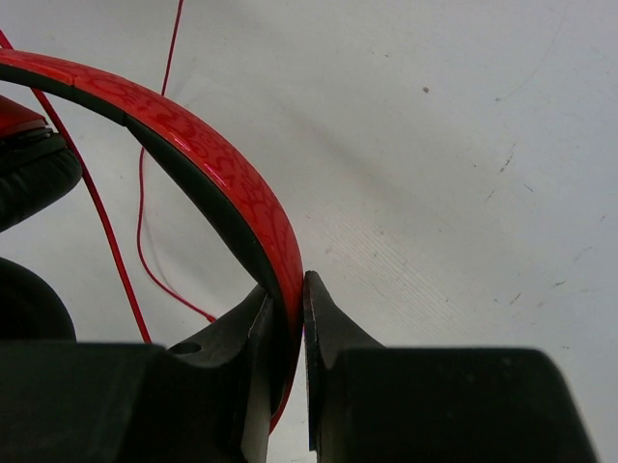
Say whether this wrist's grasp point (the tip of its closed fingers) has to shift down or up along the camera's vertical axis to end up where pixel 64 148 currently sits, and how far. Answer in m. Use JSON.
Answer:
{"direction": "up", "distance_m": 0.049}

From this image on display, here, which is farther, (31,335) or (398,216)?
(398,216)

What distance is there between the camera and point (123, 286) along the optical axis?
1.293ft

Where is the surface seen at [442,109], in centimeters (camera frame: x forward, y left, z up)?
(39.0, -13.8, 13.3)

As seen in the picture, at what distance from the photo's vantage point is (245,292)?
0.385 m

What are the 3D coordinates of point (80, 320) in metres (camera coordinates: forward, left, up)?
(0.393, 0.240, -0.088)

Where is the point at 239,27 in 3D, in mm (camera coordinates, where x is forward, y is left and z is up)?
(416, 77, 233)

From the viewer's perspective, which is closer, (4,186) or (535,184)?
(4,186)

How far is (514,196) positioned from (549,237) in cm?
5.3

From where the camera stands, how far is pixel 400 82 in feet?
1.301

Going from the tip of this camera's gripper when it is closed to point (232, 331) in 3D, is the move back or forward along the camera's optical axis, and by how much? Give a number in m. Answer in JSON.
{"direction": "back", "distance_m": 0.061}

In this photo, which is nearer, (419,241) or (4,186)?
(4,186)

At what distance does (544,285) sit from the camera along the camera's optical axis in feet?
1.197

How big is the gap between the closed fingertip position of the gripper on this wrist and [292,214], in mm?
244

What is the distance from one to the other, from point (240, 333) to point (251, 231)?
3.0 cm

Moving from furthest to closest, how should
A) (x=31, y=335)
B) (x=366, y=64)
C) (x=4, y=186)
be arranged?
1. (x=366, y=64)
2. (x=31, y=335)
3. (x=4, y=186)

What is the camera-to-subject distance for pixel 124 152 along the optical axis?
410 mm

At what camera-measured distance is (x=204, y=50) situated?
416 mm

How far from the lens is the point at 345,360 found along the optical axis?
0.036 metres

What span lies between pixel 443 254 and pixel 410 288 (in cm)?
4.8

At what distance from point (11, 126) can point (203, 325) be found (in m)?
0.294

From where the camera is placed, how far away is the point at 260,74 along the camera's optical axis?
1.340ft

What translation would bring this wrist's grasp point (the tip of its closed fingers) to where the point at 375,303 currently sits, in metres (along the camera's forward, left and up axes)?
(0.225, -0.071, -0.049)

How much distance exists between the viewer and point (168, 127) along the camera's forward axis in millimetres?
102

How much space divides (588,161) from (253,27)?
37.8 centimetres

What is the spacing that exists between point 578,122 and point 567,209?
0.091m

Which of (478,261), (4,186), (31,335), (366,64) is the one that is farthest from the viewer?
(366,64)
